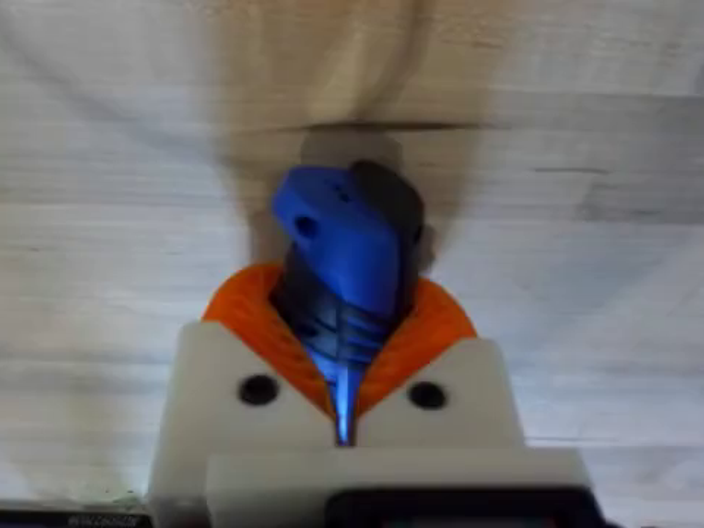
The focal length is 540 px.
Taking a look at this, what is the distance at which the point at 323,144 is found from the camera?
0.173 metres

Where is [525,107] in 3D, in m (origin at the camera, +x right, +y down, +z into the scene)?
(0.053, -0.048, 0.166)

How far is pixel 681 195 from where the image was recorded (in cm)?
18.8

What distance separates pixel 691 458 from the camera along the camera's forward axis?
0.299m

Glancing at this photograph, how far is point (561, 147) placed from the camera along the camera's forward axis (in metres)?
0.175

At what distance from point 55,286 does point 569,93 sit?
20.0 centimetres

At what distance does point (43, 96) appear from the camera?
16.0 centimetres

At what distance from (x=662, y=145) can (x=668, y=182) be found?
0.052 feet

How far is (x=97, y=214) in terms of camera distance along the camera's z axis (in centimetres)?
18.9

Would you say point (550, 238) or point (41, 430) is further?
point (41, 430)

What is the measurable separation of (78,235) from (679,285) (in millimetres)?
231

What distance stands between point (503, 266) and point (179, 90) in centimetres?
13.1

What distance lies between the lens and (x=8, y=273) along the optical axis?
207 mm

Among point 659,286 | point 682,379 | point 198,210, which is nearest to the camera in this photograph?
point 198,210

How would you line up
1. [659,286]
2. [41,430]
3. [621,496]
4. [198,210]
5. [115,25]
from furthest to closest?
[621,496], [41,430], [659,286], [198,210], [115,25]

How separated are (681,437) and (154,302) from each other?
270 millimetres

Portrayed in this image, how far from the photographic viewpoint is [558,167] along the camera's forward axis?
18.0 cm

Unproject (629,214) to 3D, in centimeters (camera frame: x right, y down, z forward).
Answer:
(9.8, -1.7, 19.3)

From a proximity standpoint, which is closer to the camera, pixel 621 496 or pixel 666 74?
pixel 666 74

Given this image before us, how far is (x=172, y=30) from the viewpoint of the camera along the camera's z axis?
14.8 centimetres

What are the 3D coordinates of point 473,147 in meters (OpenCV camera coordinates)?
(0.039, -0.038, 0.174)

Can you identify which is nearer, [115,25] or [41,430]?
[115,25]

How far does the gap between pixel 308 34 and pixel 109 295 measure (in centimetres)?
13.3
